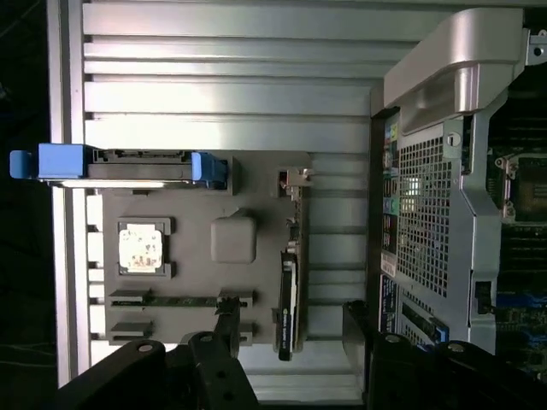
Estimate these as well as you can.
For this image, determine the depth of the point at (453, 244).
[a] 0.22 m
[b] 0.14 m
[a]
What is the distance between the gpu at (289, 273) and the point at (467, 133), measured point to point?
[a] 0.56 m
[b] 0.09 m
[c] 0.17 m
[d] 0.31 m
[c]
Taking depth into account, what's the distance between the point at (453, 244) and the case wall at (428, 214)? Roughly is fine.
0.04 m
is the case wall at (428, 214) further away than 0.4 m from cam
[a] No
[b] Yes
[a]
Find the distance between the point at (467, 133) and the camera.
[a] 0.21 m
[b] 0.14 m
[a]
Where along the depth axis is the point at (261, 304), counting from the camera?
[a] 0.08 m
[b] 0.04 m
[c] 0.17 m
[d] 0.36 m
[d]
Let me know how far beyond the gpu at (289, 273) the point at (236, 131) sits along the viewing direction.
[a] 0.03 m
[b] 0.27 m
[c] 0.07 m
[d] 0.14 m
[c]
